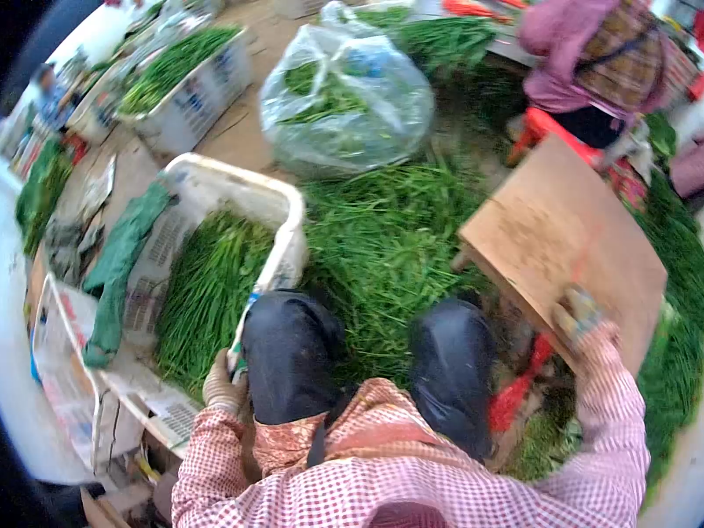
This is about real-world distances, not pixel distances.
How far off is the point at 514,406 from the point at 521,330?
0.27m

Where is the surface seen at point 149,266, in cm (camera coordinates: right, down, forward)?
(-62.3, 1.2, 65.3)

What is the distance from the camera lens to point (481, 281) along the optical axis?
2.647ft

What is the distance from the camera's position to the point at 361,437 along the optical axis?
31.9 cm

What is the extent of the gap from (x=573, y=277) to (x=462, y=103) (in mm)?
935

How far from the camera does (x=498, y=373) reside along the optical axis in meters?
0.74

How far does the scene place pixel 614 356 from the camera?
246 mm

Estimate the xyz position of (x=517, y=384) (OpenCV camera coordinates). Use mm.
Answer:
(535, 408, 704)

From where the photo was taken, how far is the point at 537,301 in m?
0.41

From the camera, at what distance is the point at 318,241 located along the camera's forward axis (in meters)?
0.84

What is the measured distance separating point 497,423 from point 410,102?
3.432 feet

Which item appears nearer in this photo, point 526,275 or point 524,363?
point 526,275

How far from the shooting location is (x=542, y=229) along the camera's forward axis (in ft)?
1.46

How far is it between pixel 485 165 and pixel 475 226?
0.67 metres

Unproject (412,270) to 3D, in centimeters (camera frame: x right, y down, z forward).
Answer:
(15.9, 1.7, 70.6)

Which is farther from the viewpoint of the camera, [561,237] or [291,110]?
[291,110]

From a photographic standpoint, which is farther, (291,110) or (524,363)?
(524,363)

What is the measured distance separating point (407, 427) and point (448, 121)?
1.13 meters

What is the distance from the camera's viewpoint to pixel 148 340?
2.184 feet

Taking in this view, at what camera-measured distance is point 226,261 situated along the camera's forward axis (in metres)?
0.77

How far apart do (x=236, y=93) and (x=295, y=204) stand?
1.06 m
